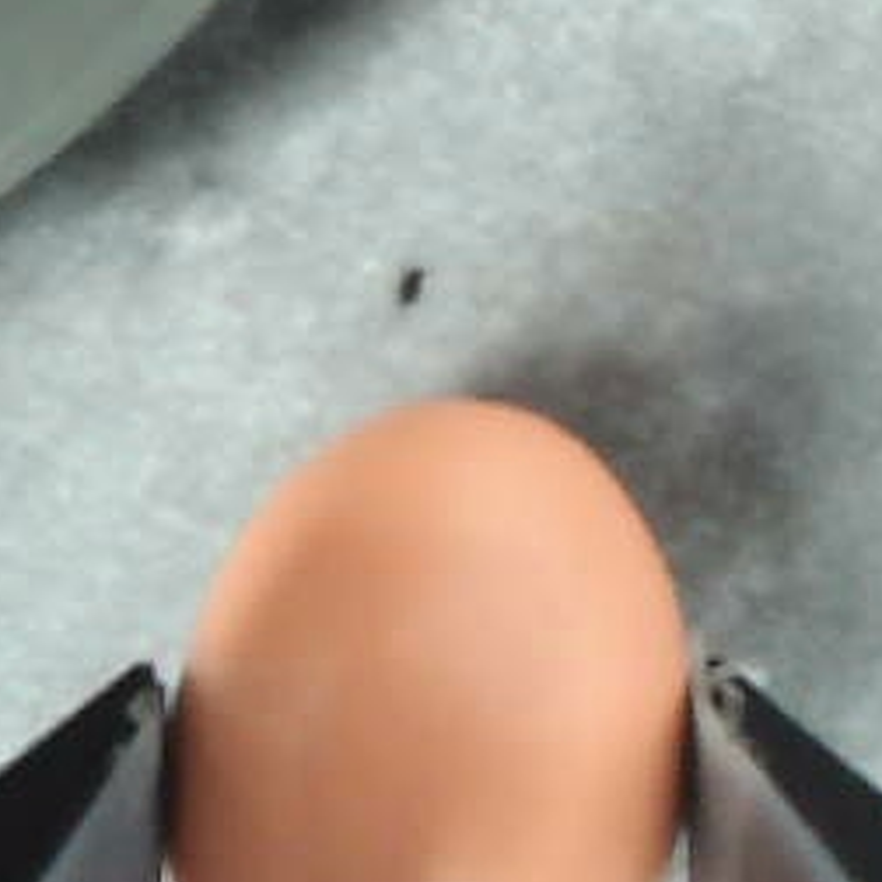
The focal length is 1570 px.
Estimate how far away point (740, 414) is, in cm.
14.8
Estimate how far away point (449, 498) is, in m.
0.120
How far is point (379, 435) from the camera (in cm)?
12.8
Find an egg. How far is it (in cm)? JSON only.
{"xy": [432, 694], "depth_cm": 11.2}
